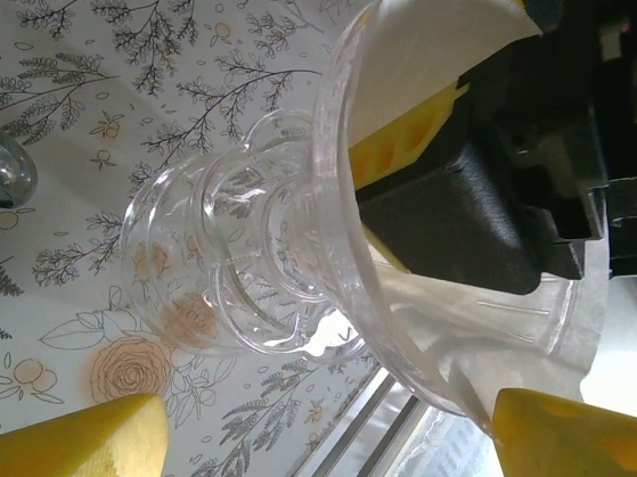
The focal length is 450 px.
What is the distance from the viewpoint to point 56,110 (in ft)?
0.692

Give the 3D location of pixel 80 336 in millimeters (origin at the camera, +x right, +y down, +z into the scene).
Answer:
(-111, 46, 205)

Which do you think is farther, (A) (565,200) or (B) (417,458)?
(B) (417,458)

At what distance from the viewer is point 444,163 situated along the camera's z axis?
0.087 metres

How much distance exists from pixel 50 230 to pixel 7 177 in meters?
0.071

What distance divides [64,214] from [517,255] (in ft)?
0.643

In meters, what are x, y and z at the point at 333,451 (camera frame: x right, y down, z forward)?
(0.010, 0.137, 0.282)

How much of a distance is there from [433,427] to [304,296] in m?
0.158

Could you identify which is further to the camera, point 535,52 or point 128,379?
point 128,379

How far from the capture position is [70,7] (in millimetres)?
220

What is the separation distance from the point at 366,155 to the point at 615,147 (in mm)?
56

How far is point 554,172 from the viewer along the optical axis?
92mm

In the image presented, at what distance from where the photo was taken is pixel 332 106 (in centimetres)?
8.6

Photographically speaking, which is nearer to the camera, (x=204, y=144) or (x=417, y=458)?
(x=204, y=144)

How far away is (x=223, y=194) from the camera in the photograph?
25.8 centimetres

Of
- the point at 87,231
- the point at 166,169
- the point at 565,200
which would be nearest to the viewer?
the point at 565,200

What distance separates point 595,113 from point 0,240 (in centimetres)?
22.0

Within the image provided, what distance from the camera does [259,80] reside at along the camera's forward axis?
0.281m

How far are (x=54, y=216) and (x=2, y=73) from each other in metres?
0.067

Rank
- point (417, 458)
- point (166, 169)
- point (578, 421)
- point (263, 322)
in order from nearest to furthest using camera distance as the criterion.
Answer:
point (578, 421), point (166, 169), point (263, 322), point (417, 458)

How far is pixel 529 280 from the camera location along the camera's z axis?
0.380 feet

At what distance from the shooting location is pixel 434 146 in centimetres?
9.3

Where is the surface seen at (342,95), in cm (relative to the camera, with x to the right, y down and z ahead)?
(0.5, -2.7, 8.4)
